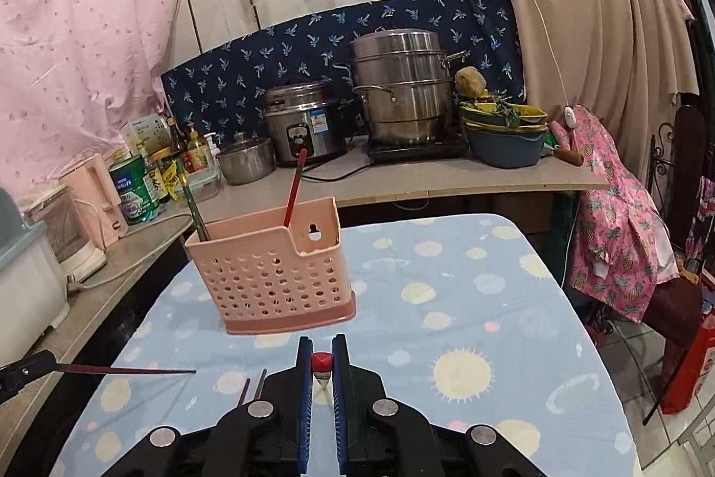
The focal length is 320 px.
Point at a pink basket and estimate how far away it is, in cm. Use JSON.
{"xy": [271, 277], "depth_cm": 37.1}
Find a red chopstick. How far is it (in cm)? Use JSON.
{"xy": [291, 203], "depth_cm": 38.2}
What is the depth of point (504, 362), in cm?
28.6
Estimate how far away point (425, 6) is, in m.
0.794
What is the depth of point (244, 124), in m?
1.197
